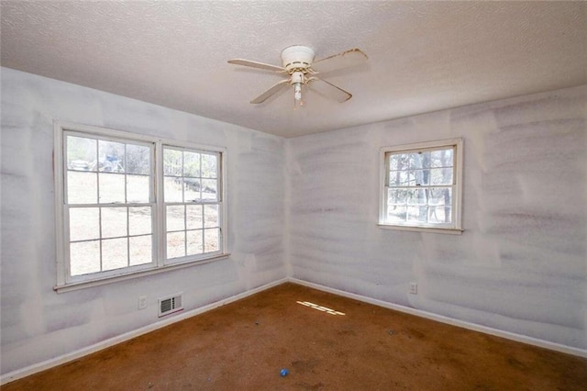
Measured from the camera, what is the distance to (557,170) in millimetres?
2516

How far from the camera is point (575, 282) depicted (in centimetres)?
246

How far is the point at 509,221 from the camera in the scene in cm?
272

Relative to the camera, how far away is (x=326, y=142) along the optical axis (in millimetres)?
4094

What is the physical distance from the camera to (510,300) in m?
2.72

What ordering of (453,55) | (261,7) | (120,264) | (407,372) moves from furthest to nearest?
(120,264) > (407,372) > (453,55) > (261,7)

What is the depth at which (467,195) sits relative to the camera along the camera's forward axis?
9.65 ft

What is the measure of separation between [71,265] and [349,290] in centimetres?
330

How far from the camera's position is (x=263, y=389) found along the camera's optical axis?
6.63 feet

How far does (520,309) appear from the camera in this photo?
267 centimetres

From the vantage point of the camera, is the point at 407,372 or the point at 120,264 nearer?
the point at 407,372

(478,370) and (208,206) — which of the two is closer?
(478,370)

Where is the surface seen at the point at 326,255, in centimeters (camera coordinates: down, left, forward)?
(94, -51, 411)

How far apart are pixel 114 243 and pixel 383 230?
315cm

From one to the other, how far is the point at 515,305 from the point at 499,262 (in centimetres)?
43

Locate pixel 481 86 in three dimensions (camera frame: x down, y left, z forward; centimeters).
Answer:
(-100, -173, 243)

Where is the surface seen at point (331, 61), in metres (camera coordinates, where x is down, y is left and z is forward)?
(-0.91, -0.26, 1.79)

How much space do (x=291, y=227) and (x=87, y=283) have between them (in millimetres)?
2842

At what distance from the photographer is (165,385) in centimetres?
206

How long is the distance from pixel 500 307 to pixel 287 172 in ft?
10.9

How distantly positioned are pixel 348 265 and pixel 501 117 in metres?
2.55

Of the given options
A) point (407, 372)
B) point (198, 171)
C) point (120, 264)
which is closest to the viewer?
point (407, 372)

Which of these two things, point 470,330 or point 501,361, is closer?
point 501,361
